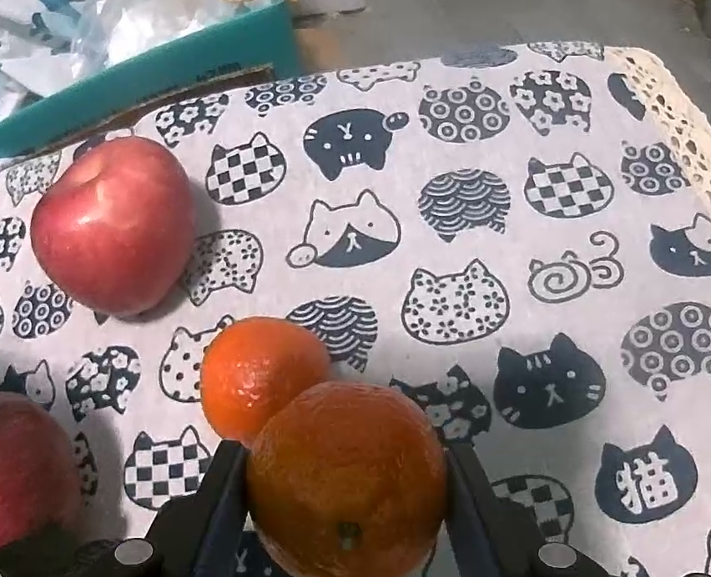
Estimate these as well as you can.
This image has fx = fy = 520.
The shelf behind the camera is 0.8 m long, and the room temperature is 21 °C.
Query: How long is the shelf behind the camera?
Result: 0.8 m
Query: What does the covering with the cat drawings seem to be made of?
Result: It seems to be made of woven fabric with a lacy trim.
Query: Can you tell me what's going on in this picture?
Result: A gripper holds an orange citrus fruit above a cat-patterned cloth, with a smaller orange fruit, two red fruits and a teal box nearby.
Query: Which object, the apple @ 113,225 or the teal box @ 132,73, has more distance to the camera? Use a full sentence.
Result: Comparing how far the apple @ 113,225 and the teal box @ 132,73 are from the camera, the farther is the teal box.
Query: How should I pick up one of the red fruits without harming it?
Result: Hold it gently around its sides and avoid dropping it, since it can bruise.
